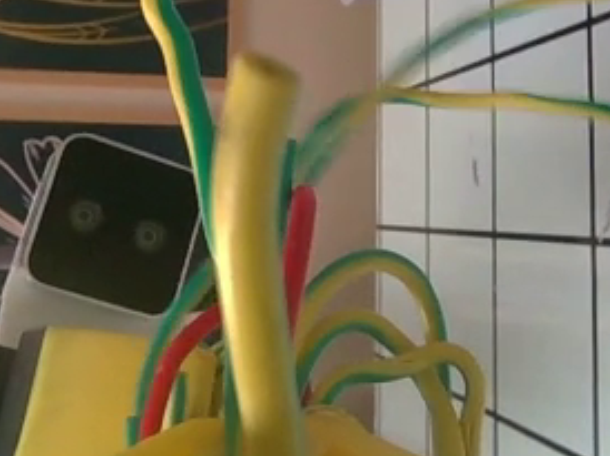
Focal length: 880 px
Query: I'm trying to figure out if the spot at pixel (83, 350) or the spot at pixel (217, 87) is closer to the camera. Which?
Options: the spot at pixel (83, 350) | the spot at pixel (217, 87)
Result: the spot at pixel (83, 350)
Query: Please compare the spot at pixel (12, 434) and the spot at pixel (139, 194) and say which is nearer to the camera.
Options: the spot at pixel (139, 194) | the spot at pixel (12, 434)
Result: the spot at pixel (12, 434)
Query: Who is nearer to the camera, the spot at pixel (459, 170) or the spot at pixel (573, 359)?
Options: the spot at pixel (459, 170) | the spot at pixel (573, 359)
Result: the spot at pixel (573, 359)
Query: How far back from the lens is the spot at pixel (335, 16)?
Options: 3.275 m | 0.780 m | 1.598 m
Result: 0.780 m
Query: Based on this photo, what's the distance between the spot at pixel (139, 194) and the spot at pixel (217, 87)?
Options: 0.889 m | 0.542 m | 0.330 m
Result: 0.542 m
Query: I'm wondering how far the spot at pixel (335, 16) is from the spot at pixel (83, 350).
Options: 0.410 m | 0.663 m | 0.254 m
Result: 0.663 m
